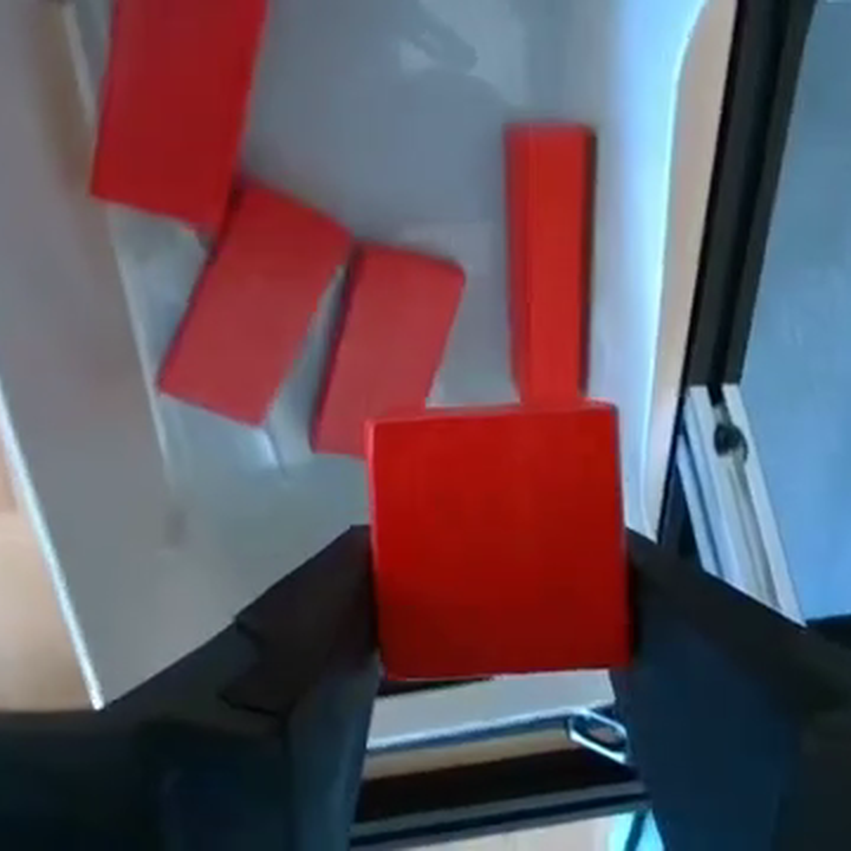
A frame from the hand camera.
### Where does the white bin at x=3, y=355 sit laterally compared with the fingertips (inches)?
Left 3.4 inches.

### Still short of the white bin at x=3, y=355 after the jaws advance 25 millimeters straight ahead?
Yes.

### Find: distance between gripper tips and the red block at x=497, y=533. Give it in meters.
0.022 meters.

